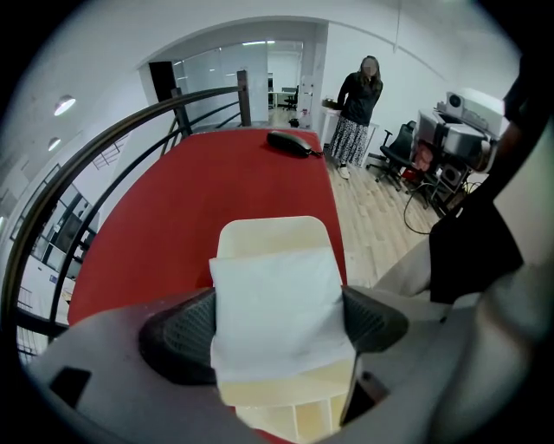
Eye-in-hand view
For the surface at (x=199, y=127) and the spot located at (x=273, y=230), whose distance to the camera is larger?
The surface at (x=199, y=127)
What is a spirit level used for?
A spirit level is used to check whether a surface is perfectly horizontal or vertical.
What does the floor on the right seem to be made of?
It seems to be made of light wood or wood-look planks.
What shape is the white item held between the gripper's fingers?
It is roughly square and looks flat on the side facing the camera.
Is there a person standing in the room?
Yes, a person is standing near the far end of the table.
